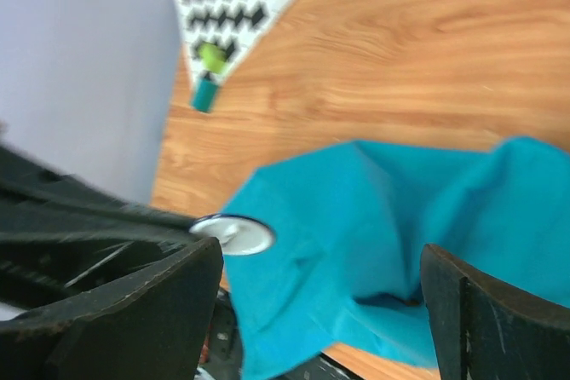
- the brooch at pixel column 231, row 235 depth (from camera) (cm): 18.5
